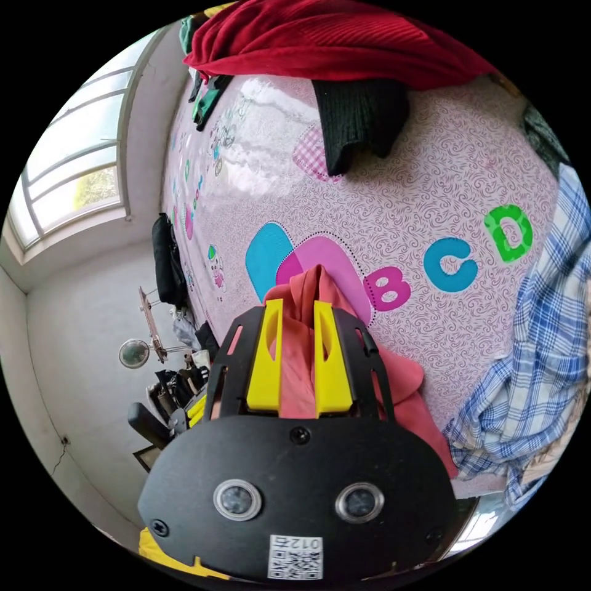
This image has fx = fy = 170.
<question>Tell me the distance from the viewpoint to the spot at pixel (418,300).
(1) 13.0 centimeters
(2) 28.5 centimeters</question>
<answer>1</answer>
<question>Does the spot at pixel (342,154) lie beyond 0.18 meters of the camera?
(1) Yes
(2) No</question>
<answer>2</answer>
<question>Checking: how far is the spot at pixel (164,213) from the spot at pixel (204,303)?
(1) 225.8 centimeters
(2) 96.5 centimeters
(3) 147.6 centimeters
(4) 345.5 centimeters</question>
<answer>2</answer>
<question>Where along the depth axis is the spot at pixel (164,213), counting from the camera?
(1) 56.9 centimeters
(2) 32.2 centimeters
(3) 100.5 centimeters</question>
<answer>3</answer>
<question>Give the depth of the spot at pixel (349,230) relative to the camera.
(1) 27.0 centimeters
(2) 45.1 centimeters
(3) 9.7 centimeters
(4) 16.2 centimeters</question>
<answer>4</answer>
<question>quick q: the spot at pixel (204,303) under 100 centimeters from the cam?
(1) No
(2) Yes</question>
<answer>2</answer>
